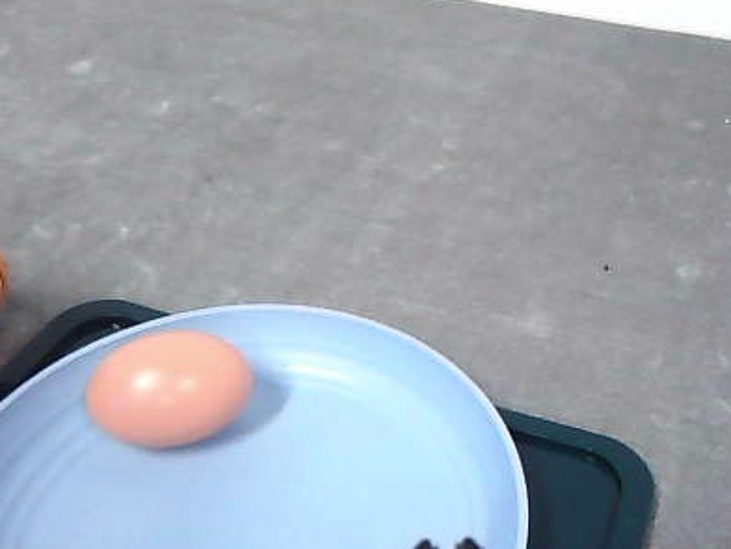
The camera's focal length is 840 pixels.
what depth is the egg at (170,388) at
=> about 296 mm
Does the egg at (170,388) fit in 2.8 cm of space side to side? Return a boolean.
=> false
